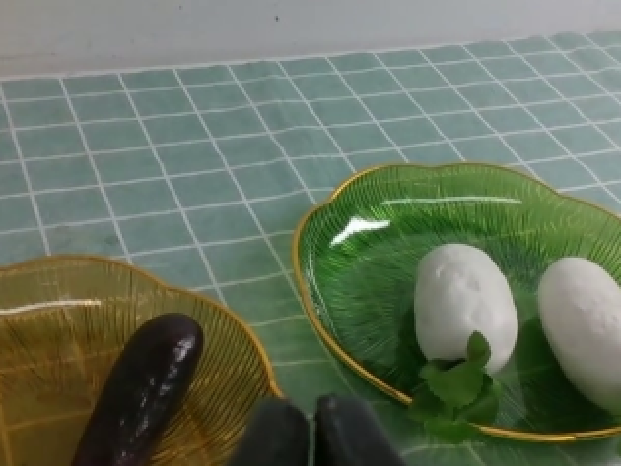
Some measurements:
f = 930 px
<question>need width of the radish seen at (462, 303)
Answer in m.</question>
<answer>0.053m</answer>
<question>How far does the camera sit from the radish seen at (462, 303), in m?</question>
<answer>0.518m</answer>
